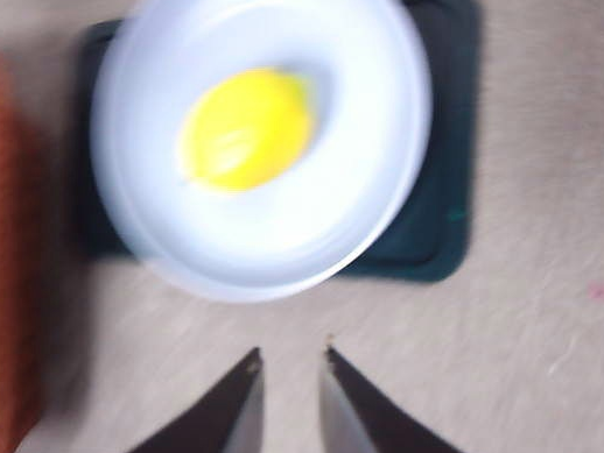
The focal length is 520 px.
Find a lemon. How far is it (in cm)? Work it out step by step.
Location: (248, 127)
Endpoints: (182, 146), (312, 114)
Size in pixels = sqrt((312 - 182)^2 + (146 - 114)^2) = 134 px
Actual size ≈ 6.9 cm
Distance = focal length * actual size / size in pixels = 520 * 6.9 / 134 = 26.8 cm
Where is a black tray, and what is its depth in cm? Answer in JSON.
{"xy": [421, 246], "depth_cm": 27.8}
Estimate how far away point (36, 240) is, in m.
0.366
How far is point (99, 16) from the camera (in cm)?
36.3
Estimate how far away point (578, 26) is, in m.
0.254
